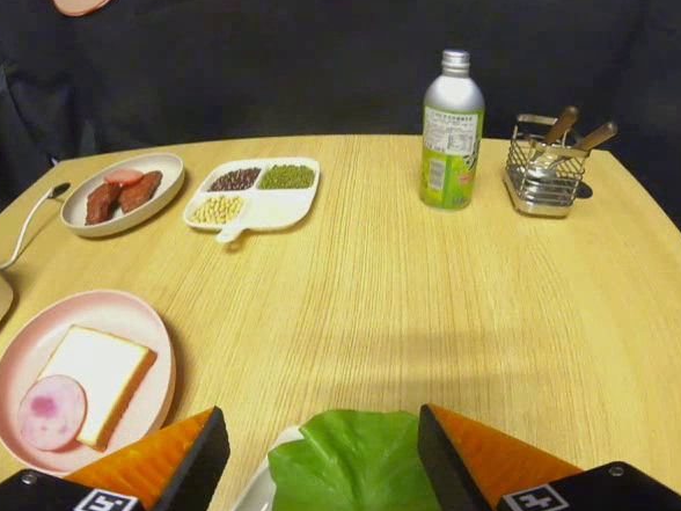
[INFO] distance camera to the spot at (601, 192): 16.5 inches
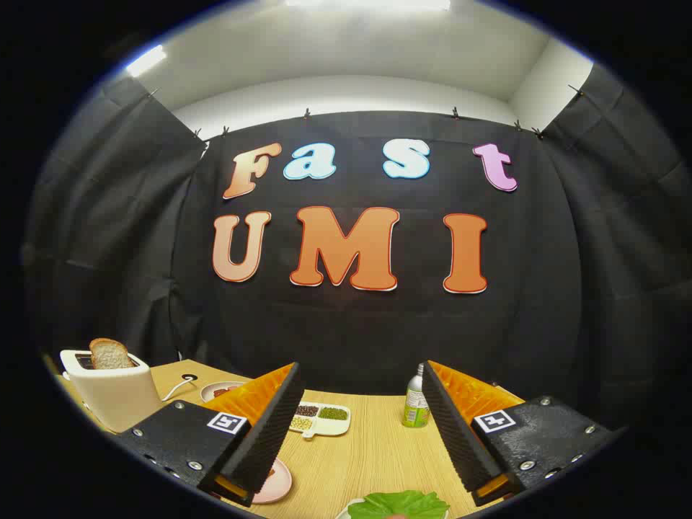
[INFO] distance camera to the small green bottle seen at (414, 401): 15.2 inches
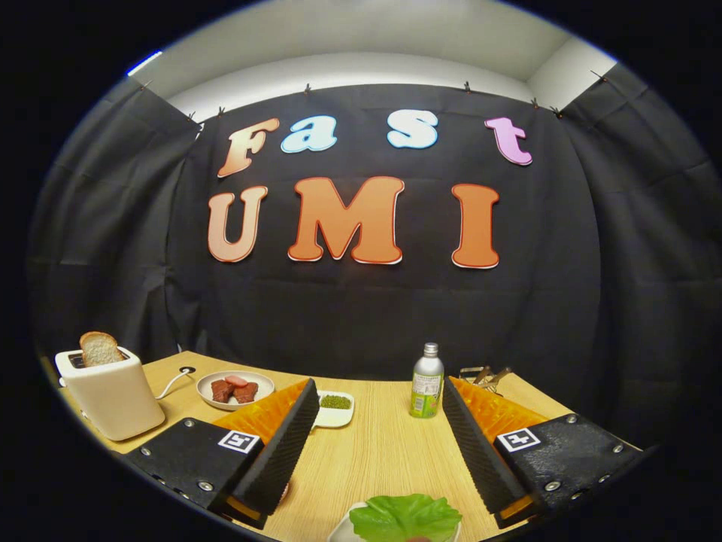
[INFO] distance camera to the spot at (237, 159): 36.6 inches
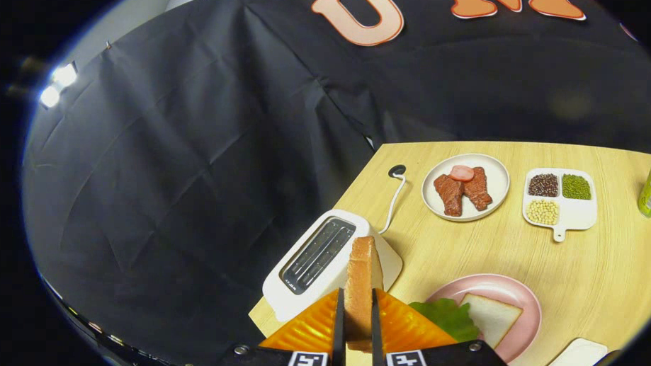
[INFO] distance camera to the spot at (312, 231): 15.5 inches
